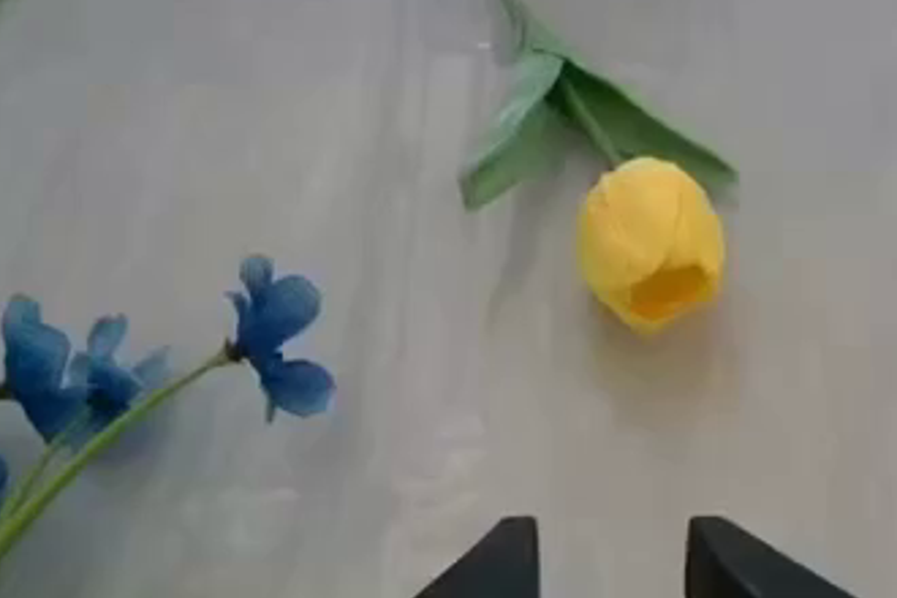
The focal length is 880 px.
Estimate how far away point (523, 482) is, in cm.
19.4
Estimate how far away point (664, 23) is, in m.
0.292
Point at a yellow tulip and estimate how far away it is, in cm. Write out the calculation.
Location: (651, 251)
Opposite edges: (608, 171), (688, 310)
Size in pixels = √((688 − 608)² + (310 − 171)²) = 160 px
Real size ≈ 3.7 cm
Depth = focal length × real size ÷ size in pixels = 880 × 3.7 ÷ 160 = 20.4 cm
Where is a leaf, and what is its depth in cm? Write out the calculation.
Location: (517, 145)
Opposite edges: (494, 122), (552, 152)
Size in pixels = √((552 − 494)² + (152 − 122)²) = 65 px
Real size ≈ 1.9 cm
Depth = focal length × real size ÷ size in pixels = 880 × 1.9 ÷ 65 = 25.7 cm
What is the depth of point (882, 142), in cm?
25.0
